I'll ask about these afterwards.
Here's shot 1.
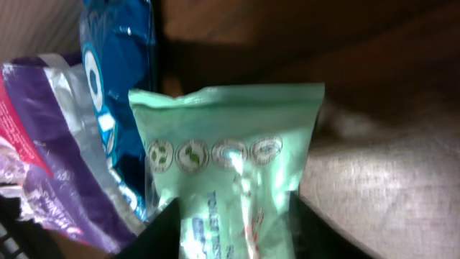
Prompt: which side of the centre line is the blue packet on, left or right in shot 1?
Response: Left

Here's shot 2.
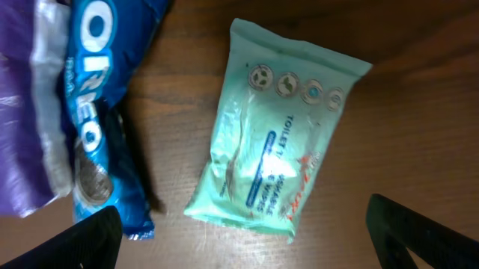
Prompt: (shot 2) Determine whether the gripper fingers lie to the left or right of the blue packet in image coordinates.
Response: Right

